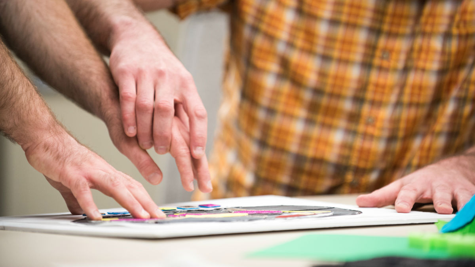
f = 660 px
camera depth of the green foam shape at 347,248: 0.680 m
